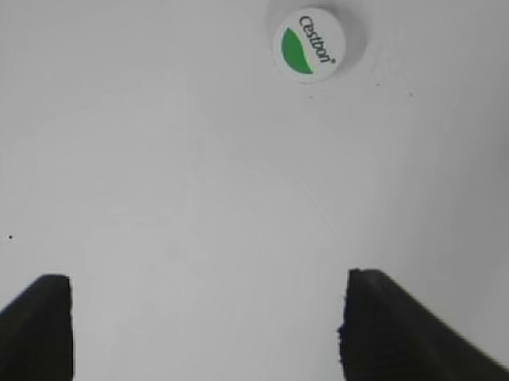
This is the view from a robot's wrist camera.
### How wide is the cap at <309, 41>, for grasping purposes? Roughly is fine.
30 millimetres

### what depth is the cap at <309, 41> at
Roughly is fine.
243 millimetres

